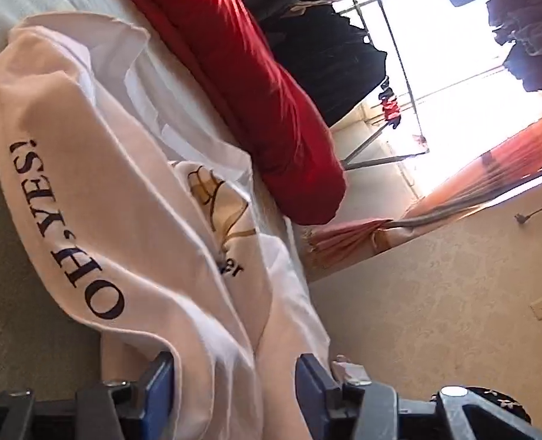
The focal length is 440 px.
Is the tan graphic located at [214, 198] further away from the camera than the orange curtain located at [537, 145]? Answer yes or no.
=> no
